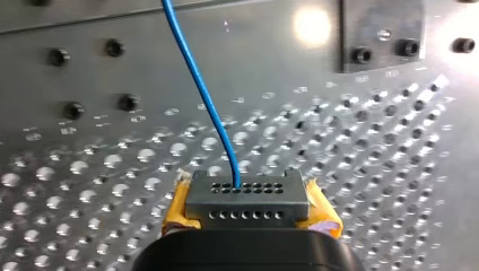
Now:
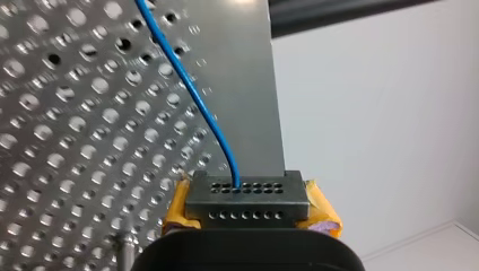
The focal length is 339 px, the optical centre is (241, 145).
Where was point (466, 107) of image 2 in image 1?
out of view
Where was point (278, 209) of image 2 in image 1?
moved
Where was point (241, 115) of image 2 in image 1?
[465, 202]
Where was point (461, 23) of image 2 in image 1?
out of view
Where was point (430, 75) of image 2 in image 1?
out of view
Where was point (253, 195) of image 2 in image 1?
moved
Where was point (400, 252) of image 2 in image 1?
out of view
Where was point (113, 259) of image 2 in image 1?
out of view
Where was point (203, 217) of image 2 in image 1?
moved
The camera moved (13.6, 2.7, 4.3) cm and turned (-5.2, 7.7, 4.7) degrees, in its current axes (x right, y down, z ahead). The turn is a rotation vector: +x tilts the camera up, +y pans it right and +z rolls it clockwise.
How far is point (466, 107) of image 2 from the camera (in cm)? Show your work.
Same point in image 1: out of view, so can't triangulate
Depth by eye ~ 119.1 cm
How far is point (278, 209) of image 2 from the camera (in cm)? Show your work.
Same point in image 1: it moved, so can't triangulate
Depth by eye ~ 11.1 cm
